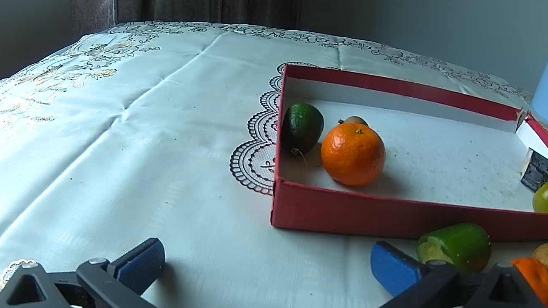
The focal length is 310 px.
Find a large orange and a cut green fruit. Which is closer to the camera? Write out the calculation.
Large orange: at (352, 150), depth ≈ 18.7 cm
Cut green fruit: at (462, 245), depth ≈ 13.2 cm
Compare the depths: 13.2 < 18.7
Closer: cut green fruit
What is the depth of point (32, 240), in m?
0.14
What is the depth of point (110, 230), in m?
0.16
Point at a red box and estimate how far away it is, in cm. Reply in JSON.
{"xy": [434, 184], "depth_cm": 21.5}
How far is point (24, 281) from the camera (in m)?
0.07
